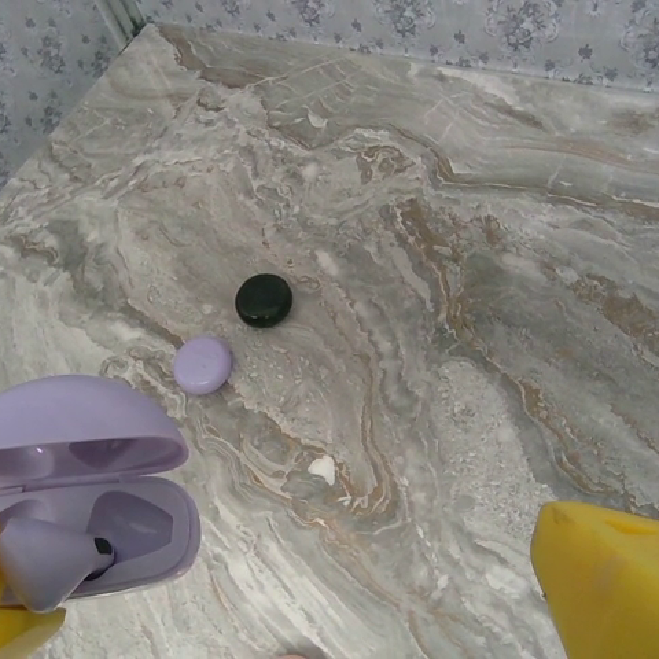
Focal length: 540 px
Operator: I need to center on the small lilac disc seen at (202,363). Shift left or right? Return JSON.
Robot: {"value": "left"}
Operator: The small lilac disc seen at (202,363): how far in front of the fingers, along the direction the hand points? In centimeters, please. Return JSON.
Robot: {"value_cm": 31.6}
